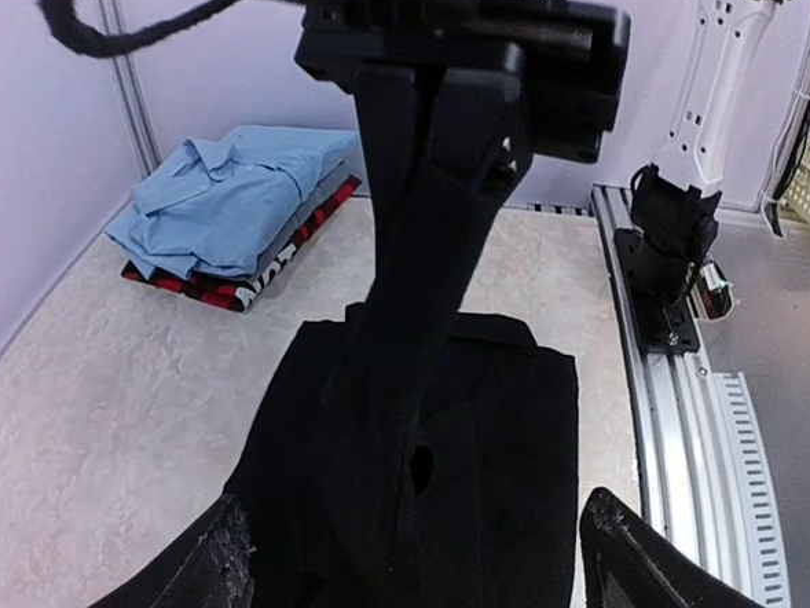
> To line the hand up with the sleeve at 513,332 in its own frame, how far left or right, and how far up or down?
0.100 m to the right, 0.154 m down.
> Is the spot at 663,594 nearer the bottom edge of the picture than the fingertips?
Yes.
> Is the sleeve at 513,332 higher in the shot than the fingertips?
Yes.
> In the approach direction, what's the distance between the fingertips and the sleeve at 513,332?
0.317 m.
